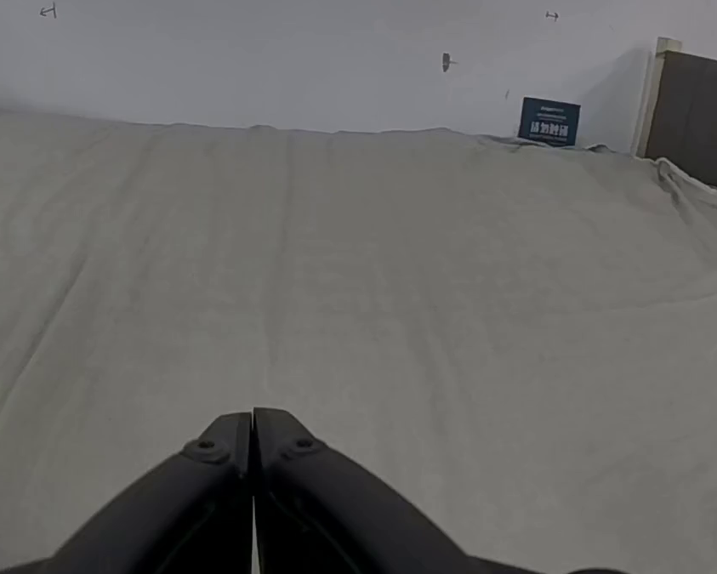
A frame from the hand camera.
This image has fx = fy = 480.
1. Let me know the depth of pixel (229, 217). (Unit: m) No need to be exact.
approximately 0.55 metres
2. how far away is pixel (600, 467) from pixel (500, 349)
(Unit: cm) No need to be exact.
approximately 14 centimetres
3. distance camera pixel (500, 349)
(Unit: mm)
approximately 411 millimetres
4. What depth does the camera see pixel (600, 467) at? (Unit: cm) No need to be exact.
approximately 31 centimetres
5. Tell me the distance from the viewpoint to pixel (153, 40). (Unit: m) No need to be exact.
approximately 0.94 metres
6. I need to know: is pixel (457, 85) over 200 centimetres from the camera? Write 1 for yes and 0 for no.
0
